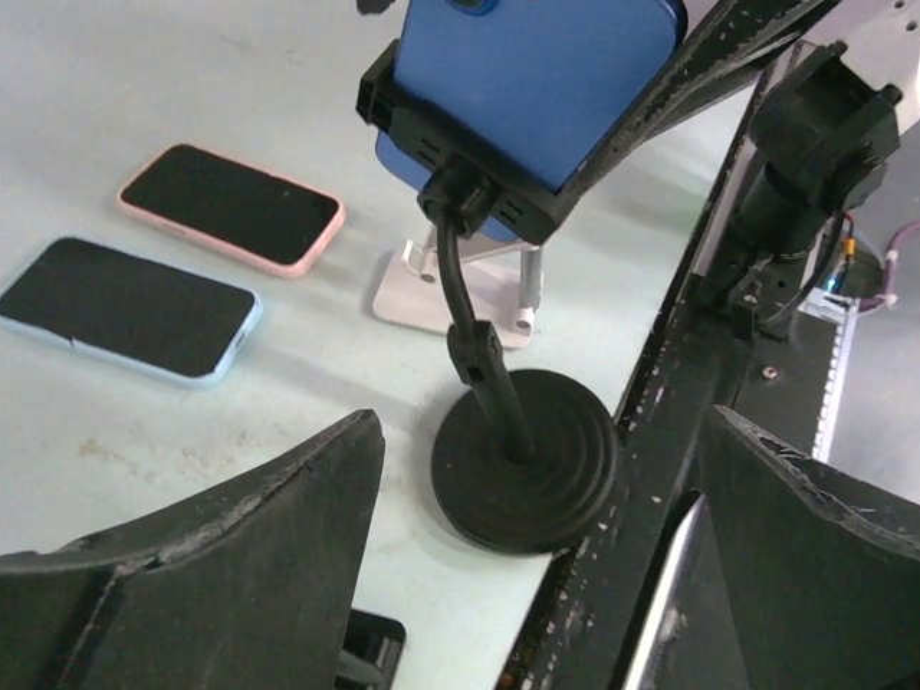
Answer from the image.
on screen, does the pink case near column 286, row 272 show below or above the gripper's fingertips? Above
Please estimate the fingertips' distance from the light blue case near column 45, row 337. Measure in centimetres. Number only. 38.2
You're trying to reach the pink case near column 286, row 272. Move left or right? left
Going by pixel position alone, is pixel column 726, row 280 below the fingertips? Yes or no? No
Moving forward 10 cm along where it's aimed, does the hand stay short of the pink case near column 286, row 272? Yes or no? Yes
